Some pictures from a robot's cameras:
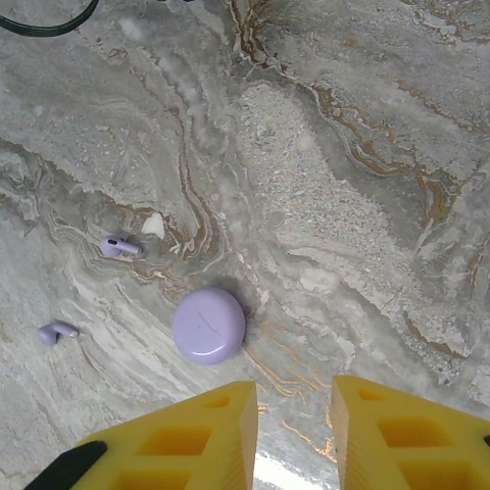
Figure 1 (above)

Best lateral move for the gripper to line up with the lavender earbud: left.
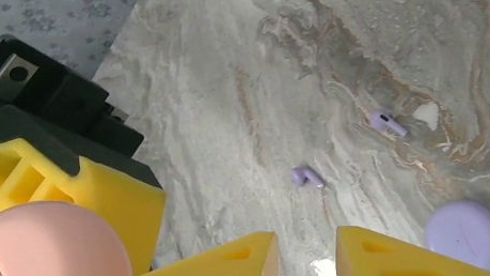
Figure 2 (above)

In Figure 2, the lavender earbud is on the right.
